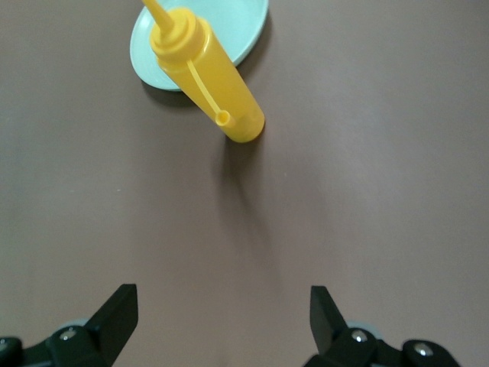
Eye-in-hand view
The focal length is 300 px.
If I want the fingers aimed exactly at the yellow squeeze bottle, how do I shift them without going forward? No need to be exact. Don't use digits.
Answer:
three centimetres to the left / fourteen centimetres up
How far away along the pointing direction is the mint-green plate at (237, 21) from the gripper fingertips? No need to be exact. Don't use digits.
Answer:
twenty-four centimetres
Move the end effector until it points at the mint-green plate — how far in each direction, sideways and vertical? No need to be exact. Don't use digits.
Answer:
zero centimetres to the right / twenty-four centimetres up
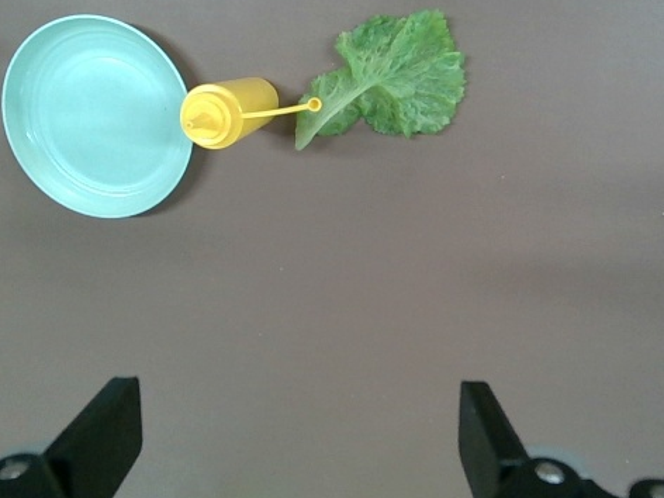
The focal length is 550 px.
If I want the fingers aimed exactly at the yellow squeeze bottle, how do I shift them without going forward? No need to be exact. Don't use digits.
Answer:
seven centimetres to the left / nine centimetres up
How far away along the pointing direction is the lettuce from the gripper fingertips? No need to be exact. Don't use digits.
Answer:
thirty-five centimetres
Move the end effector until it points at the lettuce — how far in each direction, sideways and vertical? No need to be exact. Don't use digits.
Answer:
seven centimetres to the right / twelve centimetres up
